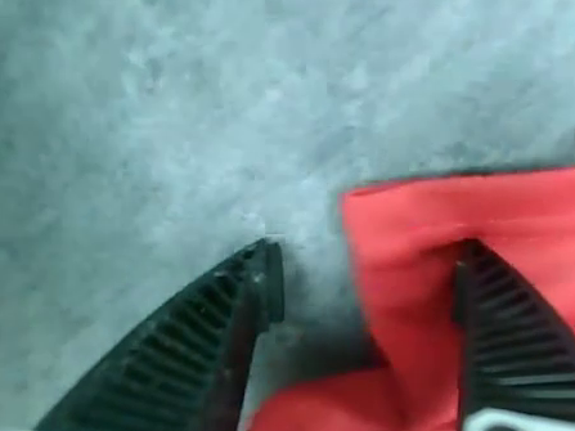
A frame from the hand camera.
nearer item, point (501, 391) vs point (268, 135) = point (501, 391)
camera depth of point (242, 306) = 11.2 centimetres
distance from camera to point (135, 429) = 8.5 centimetres
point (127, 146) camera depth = 11.3 centimetres
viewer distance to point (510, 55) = 9.8 centimetres
